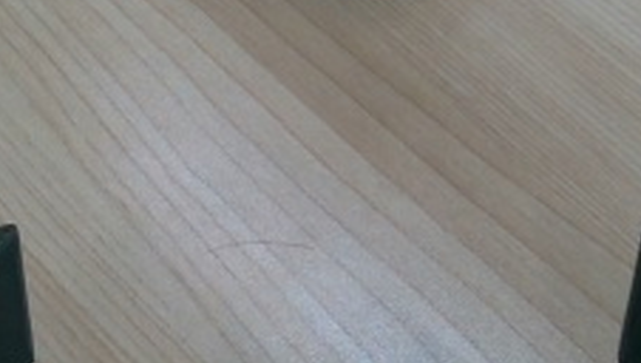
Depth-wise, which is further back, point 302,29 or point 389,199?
Point 302,29.
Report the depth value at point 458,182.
15.4 centimeters.
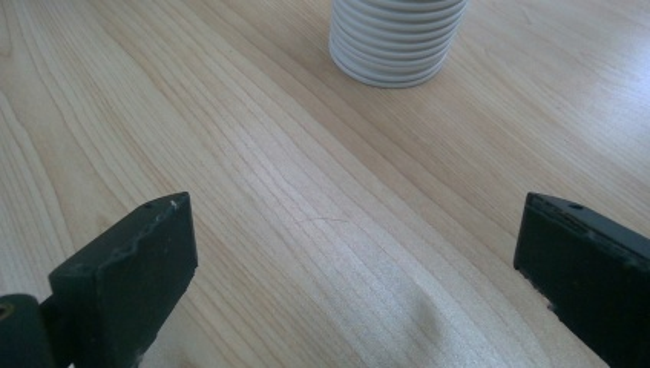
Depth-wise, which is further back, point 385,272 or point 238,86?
Point 238,86.
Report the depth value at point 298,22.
22.3 centimeters.
